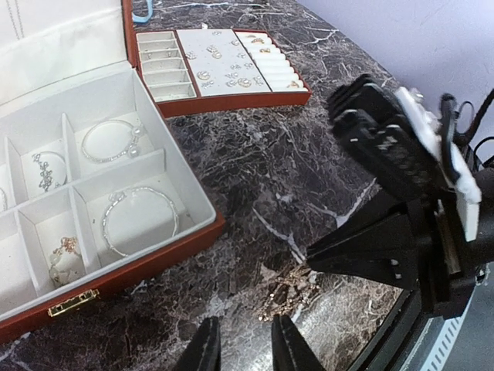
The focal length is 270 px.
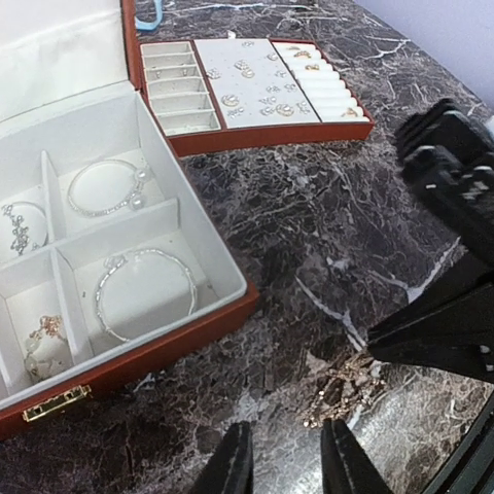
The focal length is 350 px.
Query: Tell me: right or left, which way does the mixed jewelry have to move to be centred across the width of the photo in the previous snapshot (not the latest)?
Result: right
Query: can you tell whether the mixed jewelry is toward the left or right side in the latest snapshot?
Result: left
